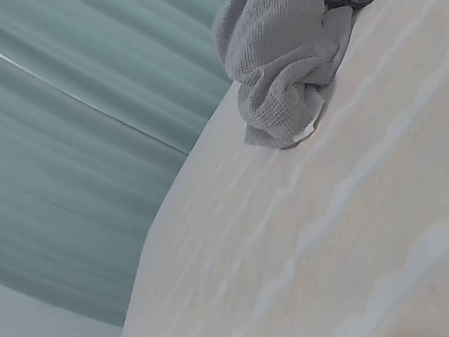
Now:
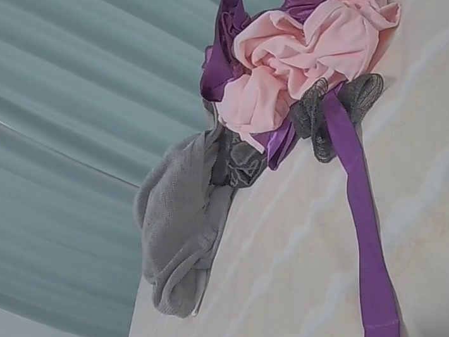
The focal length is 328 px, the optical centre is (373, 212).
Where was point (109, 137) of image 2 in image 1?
[124, 80]
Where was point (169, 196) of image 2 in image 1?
out of view
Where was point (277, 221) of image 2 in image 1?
out of view
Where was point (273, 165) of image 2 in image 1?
out of view
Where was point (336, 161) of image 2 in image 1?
out of view
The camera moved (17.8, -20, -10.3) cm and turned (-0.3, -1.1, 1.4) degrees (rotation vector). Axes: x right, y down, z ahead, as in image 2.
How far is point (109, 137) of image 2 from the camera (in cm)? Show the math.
Match in image 1: (124, 80)
Lens distortion: too large to triangulate
Depth by eye ≈ 129.6 cm
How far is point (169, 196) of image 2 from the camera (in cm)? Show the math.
Match in image 1: out of view, so can't triangulate
Depth by eye ≈ 37.9 cm
